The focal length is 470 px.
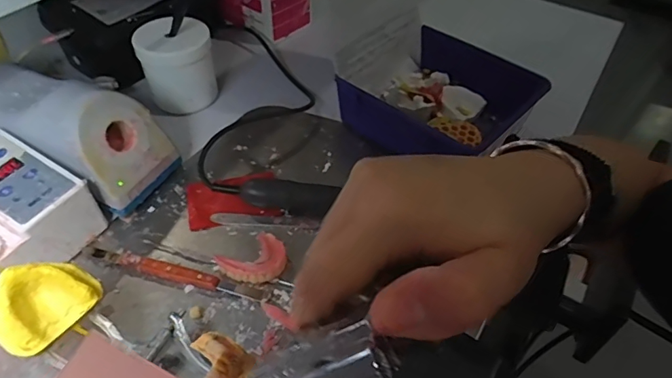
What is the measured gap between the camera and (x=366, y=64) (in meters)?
0.516

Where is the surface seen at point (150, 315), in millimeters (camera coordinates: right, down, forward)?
(-146, 100, 374)

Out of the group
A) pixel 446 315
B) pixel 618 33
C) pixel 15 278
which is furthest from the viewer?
pixel 618 33

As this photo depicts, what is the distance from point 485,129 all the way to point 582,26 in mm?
327

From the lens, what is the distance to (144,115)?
0.435m

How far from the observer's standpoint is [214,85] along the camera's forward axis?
21.07 inches

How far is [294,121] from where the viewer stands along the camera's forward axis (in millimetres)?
528

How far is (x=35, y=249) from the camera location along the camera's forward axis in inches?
14.55

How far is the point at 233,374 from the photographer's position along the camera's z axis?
0.829 ft

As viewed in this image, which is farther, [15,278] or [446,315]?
[15,278]

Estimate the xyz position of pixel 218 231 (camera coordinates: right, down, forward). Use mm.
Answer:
(-107, 38, 428)

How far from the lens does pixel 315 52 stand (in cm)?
61.4

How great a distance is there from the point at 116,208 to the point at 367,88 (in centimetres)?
28.9

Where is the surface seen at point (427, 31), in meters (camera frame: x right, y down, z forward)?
(0.106, -0.183, 0.550)

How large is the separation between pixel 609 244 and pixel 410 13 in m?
0.327

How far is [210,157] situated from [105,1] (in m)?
0.253

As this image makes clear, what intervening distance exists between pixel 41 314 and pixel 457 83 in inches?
17.67

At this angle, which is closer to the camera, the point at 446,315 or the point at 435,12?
the point at 446,315

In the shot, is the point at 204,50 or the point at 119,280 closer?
the point at 119,280

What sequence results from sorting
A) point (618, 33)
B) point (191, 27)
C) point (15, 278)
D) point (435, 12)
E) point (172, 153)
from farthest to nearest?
1. point (435, 12)
2. point (618, 33)
3. point (191, 27)
4. point (172, 153)
5. point (15, 278)

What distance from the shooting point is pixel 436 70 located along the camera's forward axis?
54.5 centimetres

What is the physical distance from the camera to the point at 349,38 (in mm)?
570

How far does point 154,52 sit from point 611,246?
1.464ft
